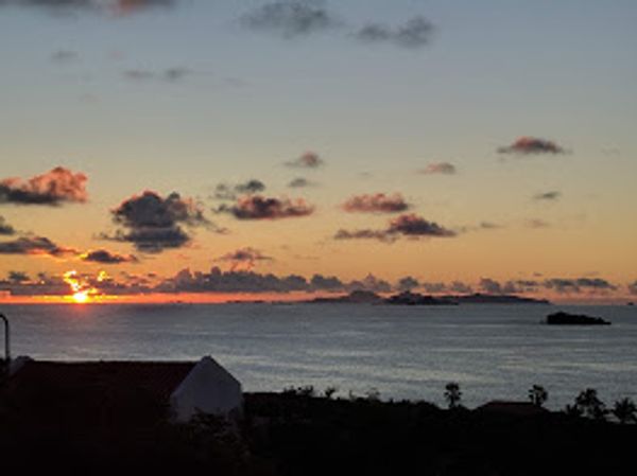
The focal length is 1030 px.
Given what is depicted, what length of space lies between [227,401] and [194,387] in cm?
248

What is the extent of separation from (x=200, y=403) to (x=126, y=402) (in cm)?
2390

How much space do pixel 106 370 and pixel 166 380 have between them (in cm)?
410

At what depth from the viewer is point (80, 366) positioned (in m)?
59.0

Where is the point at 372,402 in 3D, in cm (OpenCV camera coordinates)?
(250, 767, 4791)

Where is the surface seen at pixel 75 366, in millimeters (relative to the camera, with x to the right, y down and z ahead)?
(-13869, 7344, 58781)

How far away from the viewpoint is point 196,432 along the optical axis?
2436cm

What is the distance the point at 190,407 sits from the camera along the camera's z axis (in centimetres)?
5759

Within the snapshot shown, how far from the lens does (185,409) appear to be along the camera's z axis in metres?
57.1

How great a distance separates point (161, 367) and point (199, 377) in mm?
2745

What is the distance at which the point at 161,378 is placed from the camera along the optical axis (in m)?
58.0

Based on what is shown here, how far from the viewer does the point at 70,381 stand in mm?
40500

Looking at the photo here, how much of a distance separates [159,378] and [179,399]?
1.78 m

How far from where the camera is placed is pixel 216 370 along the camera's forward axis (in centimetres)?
5950

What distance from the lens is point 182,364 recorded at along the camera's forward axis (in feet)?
197

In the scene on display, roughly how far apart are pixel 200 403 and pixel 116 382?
1599 cm

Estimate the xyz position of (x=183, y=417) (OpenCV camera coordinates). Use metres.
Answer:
(-7.36, 9.75, 55.88)

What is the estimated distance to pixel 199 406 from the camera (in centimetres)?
5844
